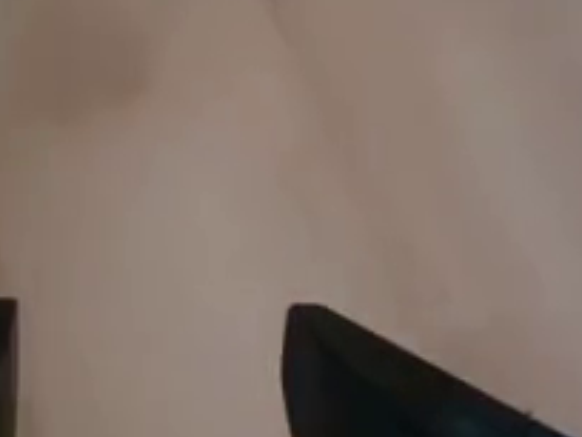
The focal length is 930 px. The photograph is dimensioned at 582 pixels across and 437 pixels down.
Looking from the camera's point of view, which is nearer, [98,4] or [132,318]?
[132,318]

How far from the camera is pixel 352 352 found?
0.094m

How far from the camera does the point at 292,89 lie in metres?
0.315

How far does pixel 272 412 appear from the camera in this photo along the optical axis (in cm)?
27.9

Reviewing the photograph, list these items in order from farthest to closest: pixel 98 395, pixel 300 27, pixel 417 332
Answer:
1. pixel 300 27
2. pixel 417 332
3. pixel 98 395

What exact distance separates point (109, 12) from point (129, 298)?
0.334 ft

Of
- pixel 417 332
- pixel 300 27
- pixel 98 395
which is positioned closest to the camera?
pixel 98 395

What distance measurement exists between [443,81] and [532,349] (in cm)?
9.1

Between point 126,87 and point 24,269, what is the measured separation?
0.071m

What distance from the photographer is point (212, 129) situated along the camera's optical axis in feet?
1.002

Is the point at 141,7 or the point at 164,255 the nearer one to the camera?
the point at 164,255

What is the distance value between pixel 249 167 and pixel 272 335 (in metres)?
0.055

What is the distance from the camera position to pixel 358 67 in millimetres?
321

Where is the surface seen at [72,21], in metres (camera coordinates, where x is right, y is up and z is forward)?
(-0.075, 0.068, 0.311)

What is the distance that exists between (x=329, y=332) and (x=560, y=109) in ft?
0.807

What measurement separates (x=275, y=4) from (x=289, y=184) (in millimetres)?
67

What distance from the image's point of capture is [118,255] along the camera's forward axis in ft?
0.939

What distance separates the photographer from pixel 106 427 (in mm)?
269

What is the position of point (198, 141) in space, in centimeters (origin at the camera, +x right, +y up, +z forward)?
(-3.1, 2.5, 30.3)

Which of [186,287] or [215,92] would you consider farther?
[215,92]

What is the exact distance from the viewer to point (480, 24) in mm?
333

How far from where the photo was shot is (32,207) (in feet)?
0.941

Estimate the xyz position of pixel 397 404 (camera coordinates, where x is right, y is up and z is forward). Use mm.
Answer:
(8, -16, 83)
